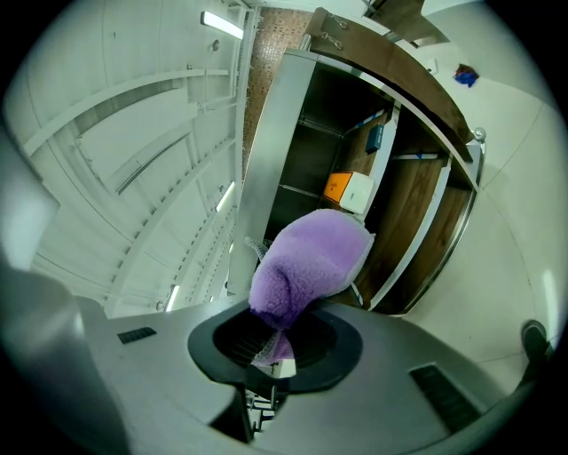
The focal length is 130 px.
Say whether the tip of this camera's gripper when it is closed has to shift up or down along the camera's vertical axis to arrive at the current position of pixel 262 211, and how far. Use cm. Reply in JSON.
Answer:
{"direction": "up", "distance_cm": 8.7}

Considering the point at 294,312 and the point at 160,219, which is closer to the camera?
the point at 294,312

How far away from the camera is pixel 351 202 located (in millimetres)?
301

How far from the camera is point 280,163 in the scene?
272mm

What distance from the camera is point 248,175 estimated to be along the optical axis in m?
0.28

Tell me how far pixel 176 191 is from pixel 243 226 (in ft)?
8.24

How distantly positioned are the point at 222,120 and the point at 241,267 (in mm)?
3717

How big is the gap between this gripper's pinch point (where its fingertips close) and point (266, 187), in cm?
23.3

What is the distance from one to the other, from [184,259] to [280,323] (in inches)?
151.51

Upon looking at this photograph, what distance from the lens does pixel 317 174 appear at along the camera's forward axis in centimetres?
68.5

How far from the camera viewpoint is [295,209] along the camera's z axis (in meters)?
0.76

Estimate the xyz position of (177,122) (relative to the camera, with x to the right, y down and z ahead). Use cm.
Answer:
(-136.5, -134.4, 118.9)

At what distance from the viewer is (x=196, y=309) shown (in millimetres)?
61

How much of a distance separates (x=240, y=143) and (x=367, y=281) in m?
4.06

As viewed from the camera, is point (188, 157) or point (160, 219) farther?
point (188, 157)

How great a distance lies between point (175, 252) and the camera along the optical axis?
2.46 m

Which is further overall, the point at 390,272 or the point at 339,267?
the point at 390,272

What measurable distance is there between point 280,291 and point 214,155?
3.52 metres

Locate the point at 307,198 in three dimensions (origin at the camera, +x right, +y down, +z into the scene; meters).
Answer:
(0.137, -0.156, 0.734)

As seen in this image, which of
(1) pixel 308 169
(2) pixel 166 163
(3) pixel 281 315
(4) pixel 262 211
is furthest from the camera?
(2) pixel 166 163

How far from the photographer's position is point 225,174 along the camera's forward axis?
3.87 metres

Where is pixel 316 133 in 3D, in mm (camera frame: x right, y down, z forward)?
(174, -483, 608)

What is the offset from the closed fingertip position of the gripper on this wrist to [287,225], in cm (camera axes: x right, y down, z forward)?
(3.1, -6.0, 68.9)

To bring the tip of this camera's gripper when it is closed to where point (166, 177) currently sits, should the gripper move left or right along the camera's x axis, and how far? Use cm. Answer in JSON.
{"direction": "left", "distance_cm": 191.7}

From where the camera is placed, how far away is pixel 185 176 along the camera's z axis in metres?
2.19

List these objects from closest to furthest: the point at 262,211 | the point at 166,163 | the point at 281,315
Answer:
the point at 281,315 < the point at 262,211 < the point at 166,163

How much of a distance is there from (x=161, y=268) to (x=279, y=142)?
3151 mm
